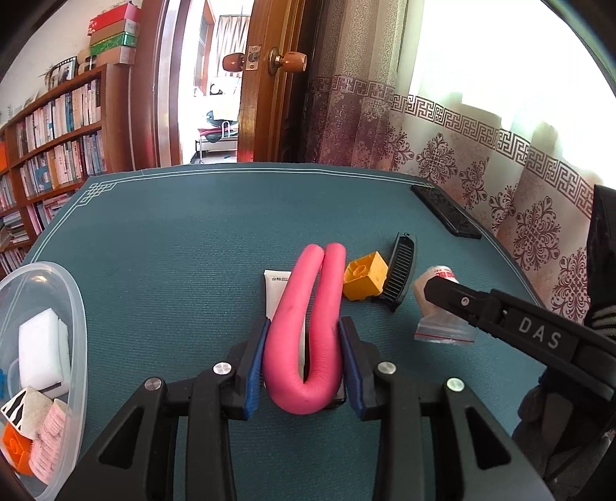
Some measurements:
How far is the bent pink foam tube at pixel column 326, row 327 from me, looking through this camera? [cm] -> roughly 10.8 centimeters
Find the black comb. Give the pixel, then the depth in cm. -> column 402, row 276, 20.2 centimeters
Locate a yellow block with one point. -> column 366, row 276
